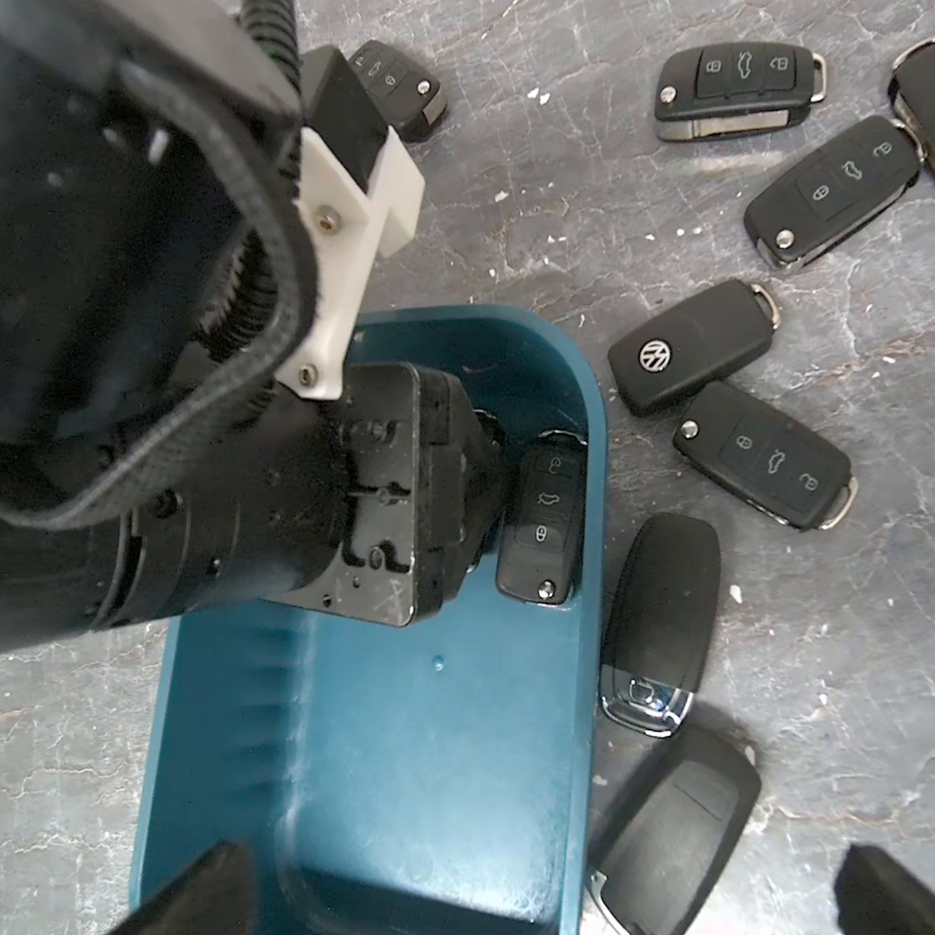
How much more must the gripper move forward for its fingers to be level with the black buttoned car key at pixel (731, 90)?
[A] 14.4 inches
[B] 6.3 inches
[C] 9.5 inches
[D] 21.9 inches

[C] 9.5 inches

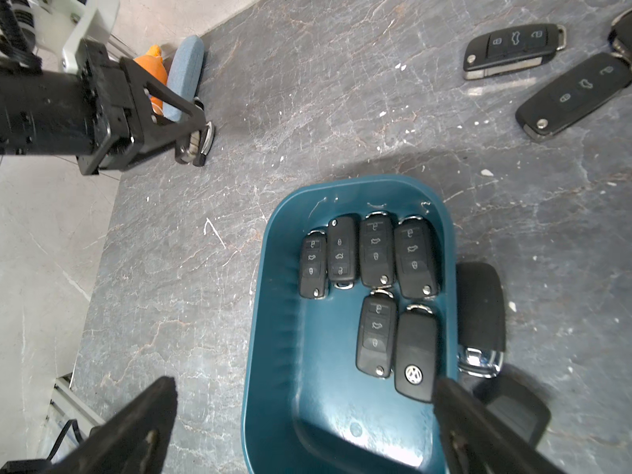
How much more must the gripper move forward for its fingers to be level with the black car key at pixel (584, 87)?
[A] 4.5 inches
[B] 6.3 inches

[B] 6.3 inches

